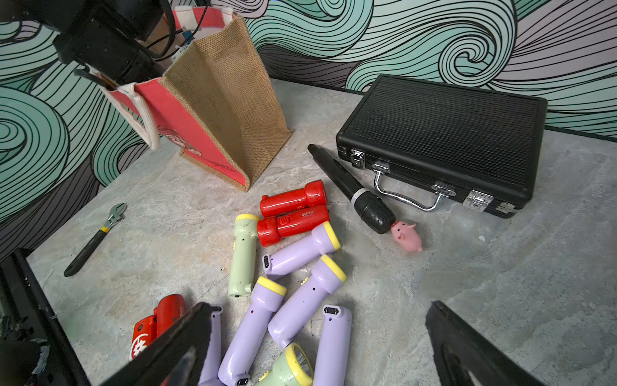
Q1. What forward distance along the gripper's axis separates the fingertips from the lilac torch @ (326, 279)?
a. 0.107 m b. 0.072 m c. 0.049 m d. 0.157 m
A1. d. 0.157 m

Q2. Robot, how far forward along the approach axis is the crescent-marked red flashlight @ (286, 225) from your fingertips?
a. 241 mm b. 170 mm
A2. a. 241 mm

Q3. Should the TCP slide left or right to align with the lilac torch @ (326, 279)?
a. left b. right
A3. b. right

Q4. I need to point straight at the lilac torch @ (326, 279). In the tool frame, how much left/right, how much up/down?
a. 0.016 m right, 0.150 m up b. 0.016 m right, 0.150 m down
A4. b. 0.016 m right, 0.150 m down

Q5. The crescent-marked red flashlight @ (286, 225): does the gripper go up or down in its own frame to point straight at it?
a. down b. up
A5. a. down

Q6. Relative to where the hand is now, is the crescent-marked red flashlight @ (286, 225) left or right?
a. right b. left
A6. b. left

